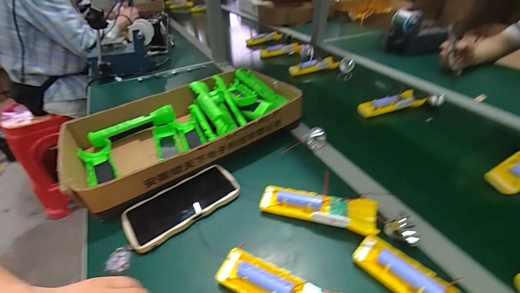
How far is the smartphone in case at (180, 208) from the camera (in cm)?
38.7
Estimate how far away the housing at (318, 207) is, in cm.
35.5
